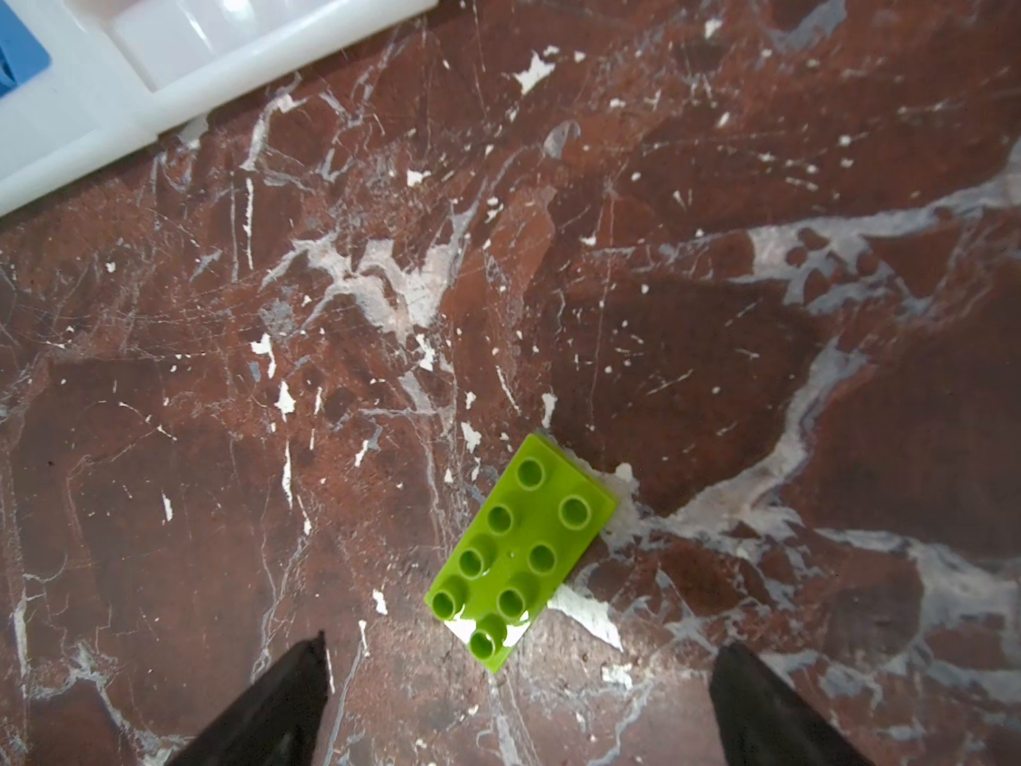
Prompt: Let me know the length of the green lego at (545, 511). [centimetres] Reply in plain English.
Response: Roughly 6.4cm.

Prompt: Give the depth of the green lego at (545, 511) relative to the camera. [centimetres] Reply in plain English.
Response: 13.3cm.

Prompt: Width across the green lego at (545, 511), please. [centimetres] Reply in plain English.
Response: I'd say 3.1cm.

